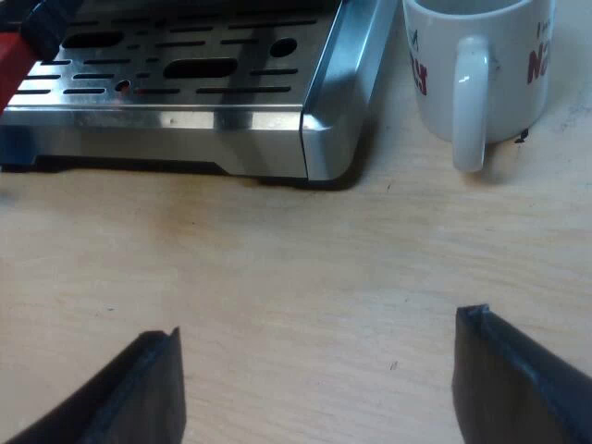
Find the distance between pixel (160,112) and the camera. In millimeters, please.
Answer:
About 369 mm
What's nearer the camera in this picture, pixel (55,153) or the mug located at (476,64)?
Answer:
The mug located at (476,64)
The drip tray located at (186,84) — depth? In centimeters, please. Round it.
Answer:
About 38 cm
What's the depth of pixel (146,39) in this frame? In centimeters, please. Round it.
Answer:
About 42 cm
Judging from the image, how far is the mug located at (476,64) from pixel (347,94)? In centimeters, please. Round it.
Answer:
About 8 cm
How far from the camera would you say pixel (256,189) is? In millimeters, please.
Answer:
About 387 mm
